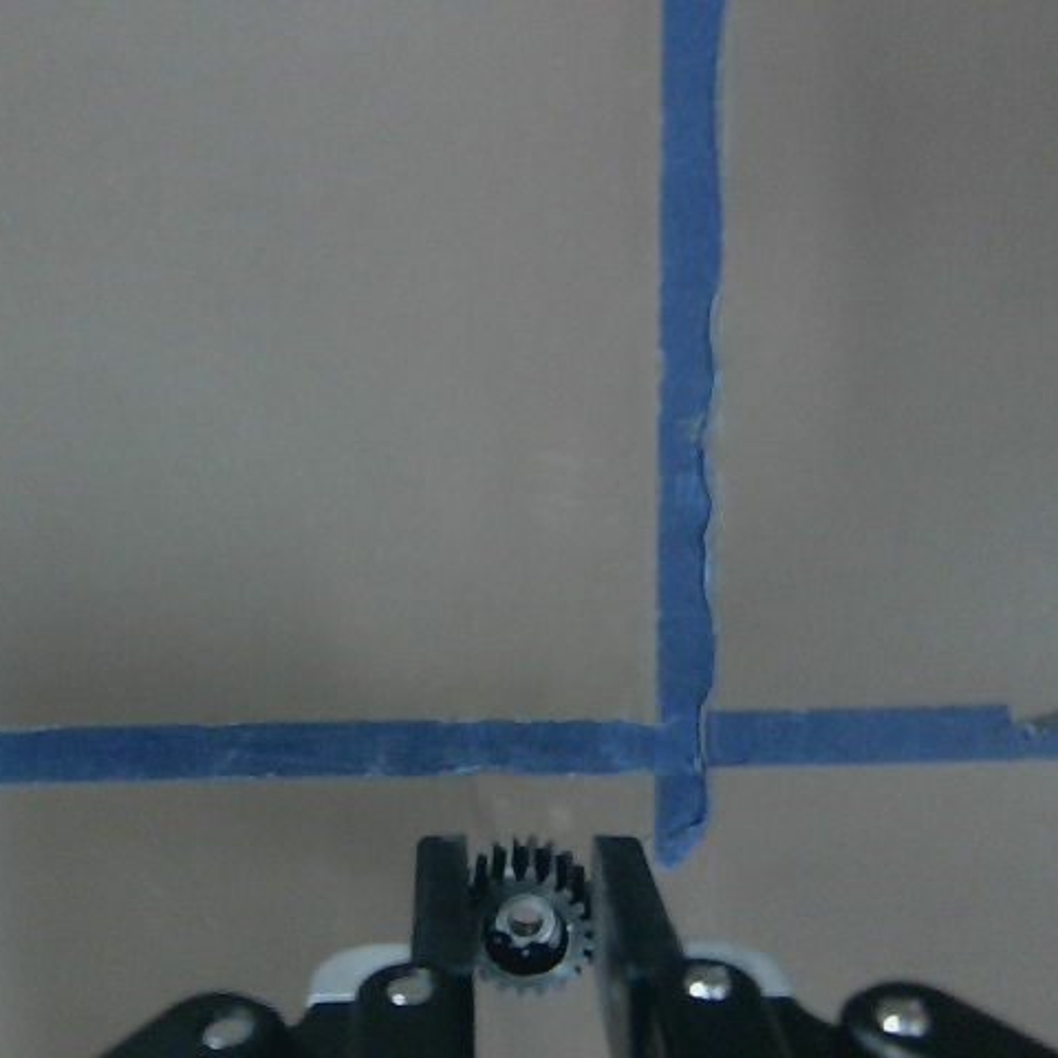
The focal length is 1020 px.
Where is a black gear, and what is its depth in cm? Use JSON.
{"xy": [527, 887], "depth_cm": 15.9}
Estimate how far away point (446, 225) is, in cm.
16.8
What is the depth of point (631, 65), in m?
0.16
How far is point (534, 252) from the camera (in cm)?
16.9
